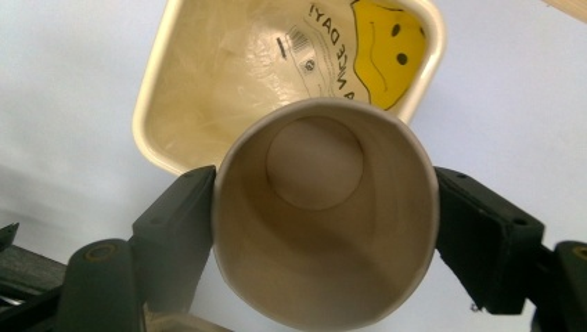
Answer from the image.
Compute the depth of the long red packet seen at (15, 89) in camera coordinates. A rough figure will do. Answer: I don't see a long red packet.
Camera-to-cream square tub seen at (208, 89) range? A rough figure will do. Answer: 297 millimetres
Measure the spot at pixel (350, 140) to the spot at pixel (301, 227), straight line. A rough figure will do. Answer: 53 millimetres
